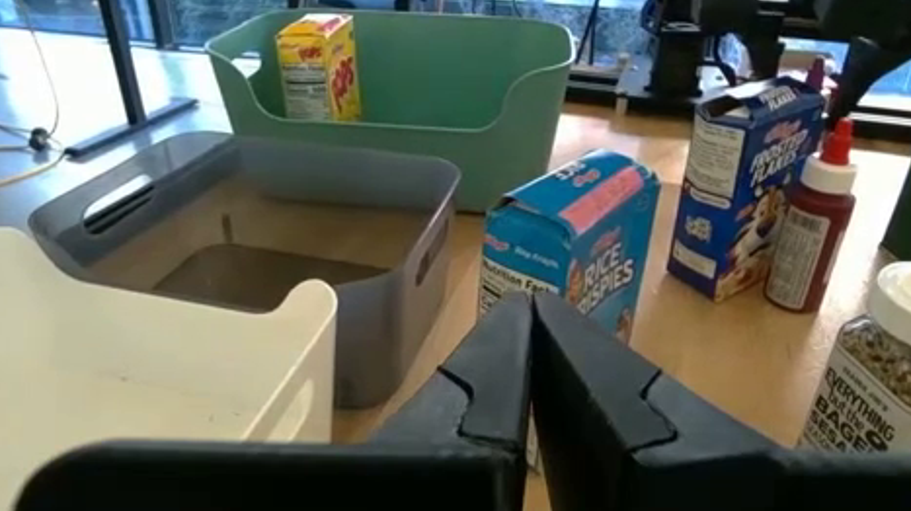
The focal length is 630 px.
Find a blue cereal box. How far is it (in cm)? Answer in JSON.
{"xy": [757, 125], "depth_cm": 34.6}
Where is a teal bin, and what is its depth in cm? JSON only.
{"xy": [463, 73], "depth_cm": 59.2}
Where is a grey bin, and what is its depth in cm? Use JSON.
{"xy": [229, 215], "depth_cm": 44.0}
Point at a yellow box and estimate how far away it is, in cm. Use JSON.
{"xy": [315, 39], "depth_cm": 48.2}
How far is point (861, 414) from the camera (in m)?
0.238
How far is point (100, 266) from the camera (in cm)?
34.2
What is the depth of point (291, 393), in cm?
22.0
